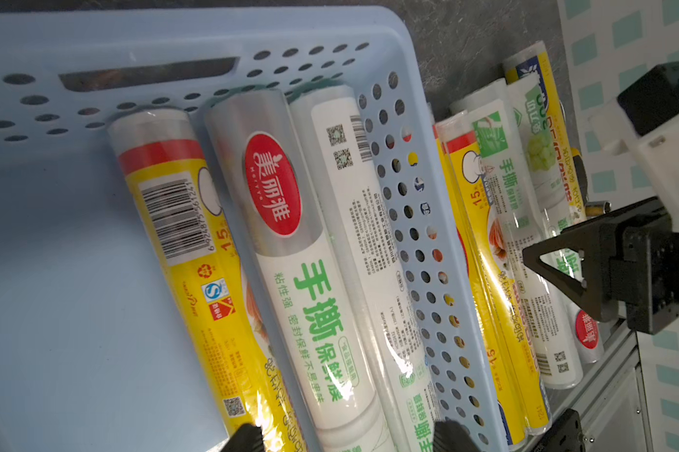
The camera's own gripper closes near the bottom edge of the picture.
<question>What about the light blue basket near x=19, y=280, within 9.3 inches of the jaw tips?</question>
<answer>Yes</answer>
